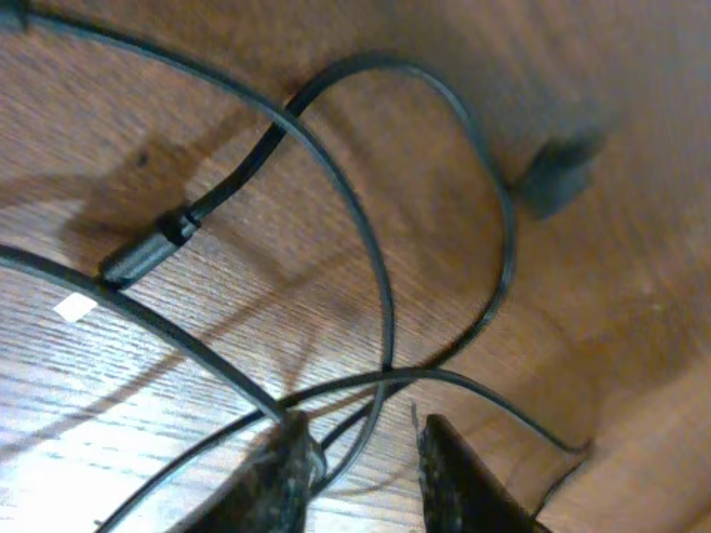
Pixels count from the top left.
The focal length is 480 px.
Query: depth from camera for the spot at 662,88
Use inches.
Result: 5.8
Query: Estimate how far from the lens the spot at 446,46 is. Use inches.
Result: 4.5
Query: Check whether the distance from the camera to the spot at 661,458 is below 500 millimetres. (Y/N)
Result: Y
